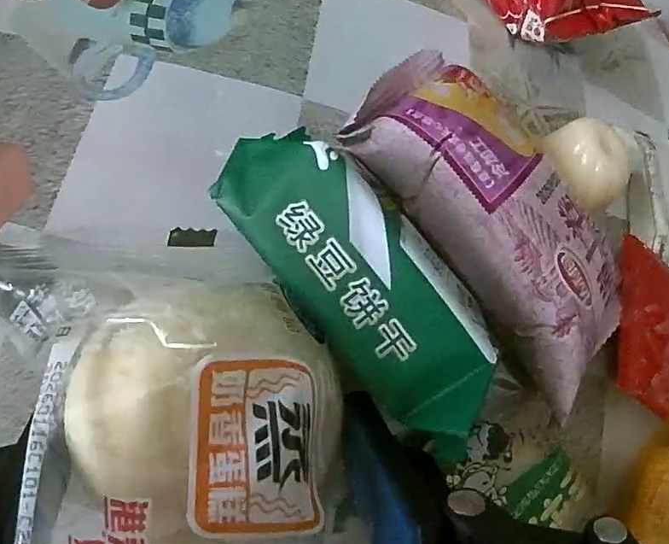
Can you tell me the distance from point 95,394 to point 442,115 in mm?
104

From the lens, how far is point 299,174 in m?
0.107

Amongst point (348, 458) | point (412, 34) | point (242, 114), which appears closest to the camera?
point (348, 458)

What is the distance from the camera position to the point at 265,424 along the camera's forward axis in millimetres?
80

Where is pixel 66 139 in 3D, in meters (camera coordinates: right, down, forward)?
(-0.077, -0.040, 0.136)

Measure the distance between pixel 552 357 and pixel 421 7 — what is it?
0.477 ft

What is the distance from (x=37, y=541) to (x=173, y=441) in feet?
0.092

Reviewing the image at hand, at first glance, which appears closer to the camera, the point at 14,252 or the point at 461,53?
the point at 14,252

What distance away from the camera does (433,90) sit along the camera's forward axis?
134 millimetres

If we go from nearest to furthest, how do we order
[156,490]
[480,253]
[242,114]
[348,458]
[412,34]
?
[156,490]
[348,458]
[480,253]
[242,114]
[412,34]

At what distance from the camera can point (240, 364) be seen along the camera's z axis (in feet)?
0.266

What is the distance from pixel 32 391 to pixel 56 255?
0.122 ft

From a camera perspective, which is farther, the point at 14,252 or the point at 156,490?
the point at 14,252

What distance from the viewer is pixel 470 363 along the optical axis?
102mm

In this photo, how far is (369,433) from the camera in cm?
10.0

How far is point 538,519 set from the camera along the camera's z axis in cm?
11.7

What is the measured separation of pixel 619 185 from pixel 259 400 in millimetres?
138

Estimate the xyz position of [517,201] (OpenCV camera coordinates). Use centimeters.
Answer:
(4.7, -1.7, 12.7)

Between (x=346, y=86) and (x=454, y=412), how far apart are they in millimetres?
114

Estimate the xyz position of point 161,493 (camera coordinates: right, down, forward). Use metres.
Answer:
(-0.025, 0.034, 0.072)

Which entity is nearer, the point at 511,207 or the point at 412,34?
the point at 511,207

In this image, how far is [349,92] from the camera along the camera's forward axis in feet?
0.556

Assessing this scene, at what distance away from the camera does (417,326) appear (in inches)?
4.08
